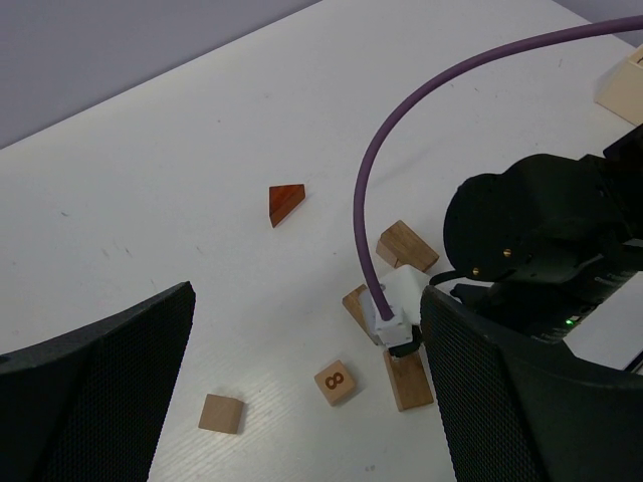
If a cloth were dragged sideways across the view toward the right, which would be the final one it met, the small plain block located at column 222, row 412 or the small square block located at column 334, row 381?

the small square block

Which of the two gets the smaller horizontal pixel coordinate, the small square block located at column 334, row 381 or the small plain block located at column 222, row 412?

the small plain block

